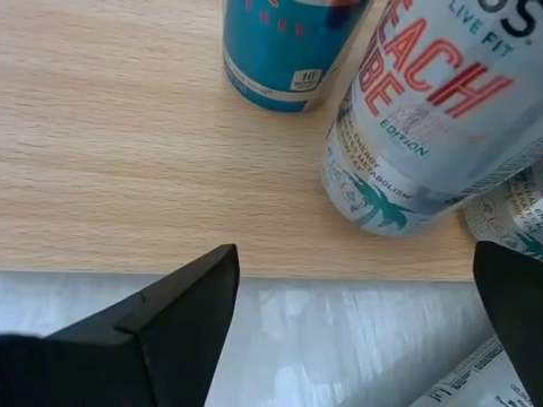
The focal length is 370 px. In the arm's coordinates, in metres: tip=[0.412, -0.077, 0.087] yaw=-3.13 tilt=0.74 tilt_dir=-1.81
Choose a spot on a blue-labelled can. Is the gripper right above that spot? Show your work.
Blue-labelled can: at (289, 35)
Where the gripper would land: (321, 285)
Offset right in the picture ≈ -0.024 m
Offset up in the picture ≈ 0.073 m
Picture right, in the arm's axes = (cos(yaw), sin(yaw)) = (cos(-3.13), sin(-3.13)) = (-1.000, -0.012)
Picture up, in the arm's axes = (-sin(yaw), cos(yaw)) = (0.012, -1.000)
Move = offset right * picture right + offset up * picture up = -0.024 * (-1.000, -0.012) + 0.073 * (0.012, -1.000) = (0.025, -0.073) m
New position = tip + move = (0.412, -0.077) + (0.025, -0.073) = (0.437, -0.150) m
Distance to move = sqrt(0.025^2 + (-0.073)^2) = 0.077 m
Lined up (within 0.02 m)? 0.077 >= 0.02, so no
